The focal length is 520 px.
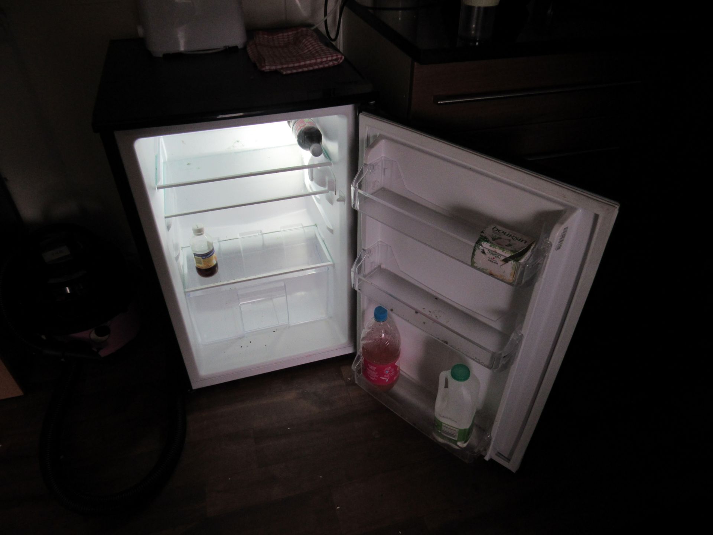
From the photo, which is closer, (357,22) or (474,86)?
(474,86)

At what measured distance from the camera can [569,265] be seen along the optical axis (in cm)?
100

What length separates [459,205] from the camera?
3.74 feet

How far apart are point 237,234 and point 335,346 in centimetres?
51

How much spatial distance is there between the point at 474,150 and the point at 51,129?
1.36 m

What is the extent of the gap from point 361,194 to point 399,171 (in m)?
0.11

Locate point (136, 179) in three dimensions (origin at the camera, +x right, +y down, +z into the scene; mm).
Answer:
(-497, -198, 1182)

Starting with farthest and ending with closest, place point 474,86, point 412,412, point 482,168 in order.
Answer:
point 412,412, point 474,86, point 482,168

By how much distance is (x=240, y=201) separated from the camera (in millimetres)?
1500

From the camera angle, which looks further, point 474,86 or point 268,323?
point 268,323

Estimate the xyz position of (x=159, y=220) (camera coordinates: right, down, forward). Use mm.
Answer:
(-494, -118, 1311)

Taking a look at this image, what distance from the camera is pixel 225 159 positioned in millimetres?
1463

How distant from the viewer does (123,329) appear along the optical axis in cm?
175

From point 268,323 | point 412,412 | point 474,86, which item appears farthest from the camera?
point 268,323

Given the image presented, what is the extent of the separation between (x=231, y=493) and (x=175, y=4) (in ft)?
4.25

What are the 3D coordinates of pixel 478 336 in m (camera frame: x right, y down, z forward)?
(0.29, 0.16, 1.23)

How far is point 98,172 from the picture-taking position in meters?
1.77

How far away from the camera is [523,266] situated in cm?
96

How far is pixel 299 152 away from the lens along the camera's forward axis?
152cm

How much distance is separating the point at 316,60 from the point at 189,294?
0.77 meters

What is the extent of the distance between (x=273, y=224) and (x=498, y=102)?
874 mm

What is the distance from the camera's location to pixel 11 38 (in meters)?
1.48
